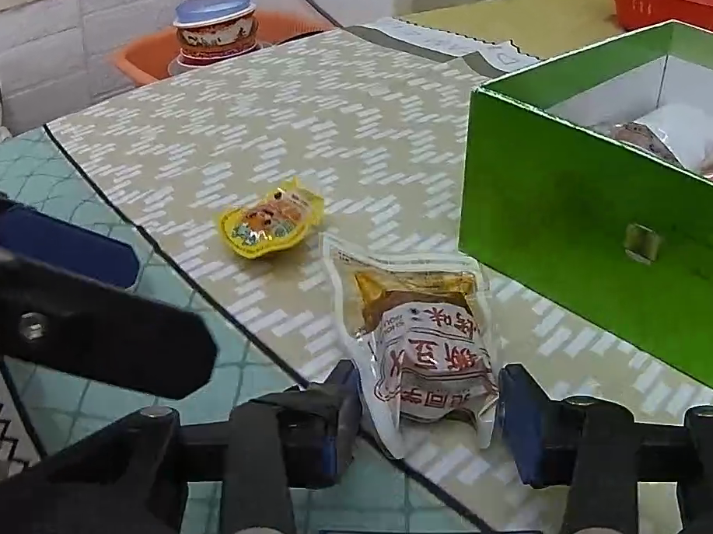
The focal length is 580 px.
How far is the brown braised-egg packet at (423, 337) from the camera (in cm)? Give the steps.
Actual size ≈ 4.0 cm
Opposite edges: (346, 350), (490, 326)
Apparent size = √((490 − 346)² + (350 − 326)²) = 146 px
Depth = focal length × actual size ÷ apparent size = 580 × 4.0 ÷ 146 = 15.9 cm
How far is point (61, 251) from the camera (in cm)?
17.3
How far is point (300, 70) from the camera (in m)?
0.41
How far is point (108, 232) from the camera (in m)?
0.23
